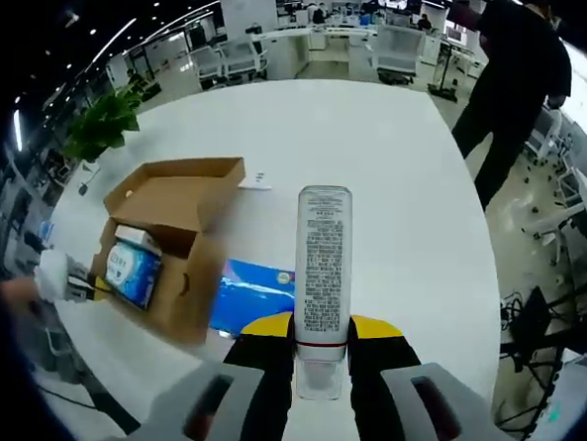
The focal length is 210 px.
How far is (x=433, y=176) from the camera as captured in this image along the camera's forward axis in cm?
37.5

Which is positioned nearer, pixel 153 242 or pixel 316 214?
pixel 316 214

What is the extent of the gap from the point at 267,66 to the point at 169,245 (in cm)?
299.0

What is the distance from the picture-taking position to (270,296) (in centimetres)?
23.1

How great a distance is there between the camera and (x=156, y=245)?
0.34 metres

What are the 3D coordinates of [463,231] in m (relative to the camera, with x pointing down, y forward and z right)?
(0.020, 0.297, 0.318)

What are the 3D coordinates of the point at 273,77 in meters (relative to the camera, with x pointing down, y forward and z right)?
(-2.044, 2.493, -0.336)

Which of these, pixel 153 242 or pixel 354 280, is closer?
pixel 354 280

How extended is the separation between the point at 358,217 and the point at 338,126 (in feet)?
0.95

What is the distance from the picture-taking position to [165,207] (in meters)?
0.32

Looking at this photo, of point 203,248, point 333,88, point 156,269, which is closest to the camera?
point 203,248

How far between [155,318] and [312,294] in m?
0.35

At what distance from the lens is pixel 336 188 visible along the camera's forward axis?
10.3 cm

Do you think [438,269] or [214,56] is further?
[214,56]

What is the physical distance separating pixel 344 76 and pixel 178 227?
10.272 feet

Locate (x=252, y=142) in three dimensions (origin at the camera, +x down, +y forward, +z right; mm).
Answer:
(-201, 508, -108)

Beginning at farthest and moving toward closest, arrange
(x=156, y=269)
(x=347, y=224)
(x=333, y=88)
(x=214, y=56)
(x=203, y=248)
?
(x=214, y=56)
(x=333, y=88)
(x=156, y=269)
(x=203, y=248)
(x=347, y=224)

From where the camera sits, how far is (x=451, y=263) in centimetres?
27.3

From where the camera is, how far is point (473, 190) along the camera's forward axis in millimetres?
341

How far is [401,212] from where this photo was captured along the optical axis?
0.34 m

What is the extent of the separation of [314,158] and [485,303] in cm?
45.1

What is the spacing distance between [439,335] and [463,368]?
8.3cm

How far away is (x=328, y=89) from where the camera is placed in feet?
2.12
